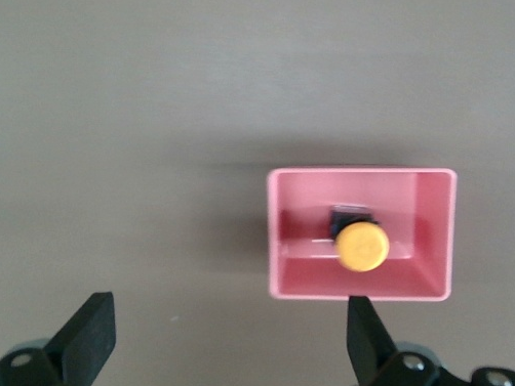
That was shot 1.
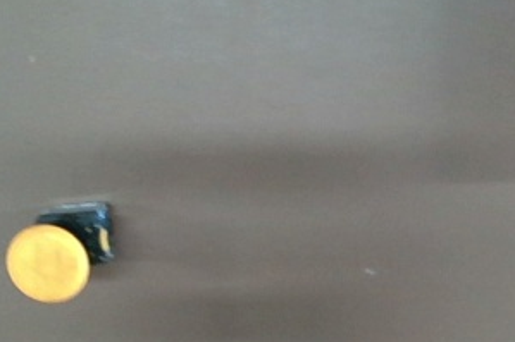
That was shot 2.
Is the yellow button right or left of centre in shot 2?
left
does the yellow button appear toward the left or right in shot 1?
right
